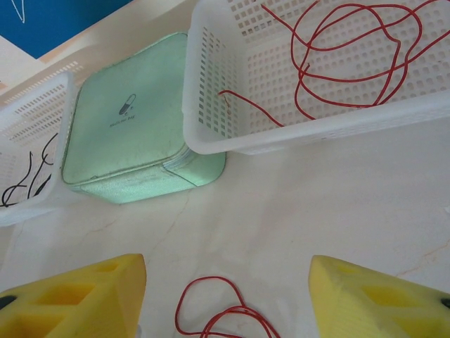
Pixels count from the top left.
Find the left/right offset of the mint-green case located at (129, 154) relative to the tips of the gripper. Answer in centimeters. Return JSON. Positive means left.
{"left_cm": 13.3}
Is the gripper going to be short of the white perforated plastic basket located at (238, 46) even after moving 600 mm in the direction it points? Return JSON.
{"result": false}
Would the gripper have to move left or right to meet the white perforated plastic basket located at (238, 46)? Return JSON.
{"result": "right"}
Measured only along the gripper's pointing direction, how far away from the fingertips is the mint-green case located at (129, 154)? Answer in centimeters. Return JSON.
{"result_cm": 27.6}
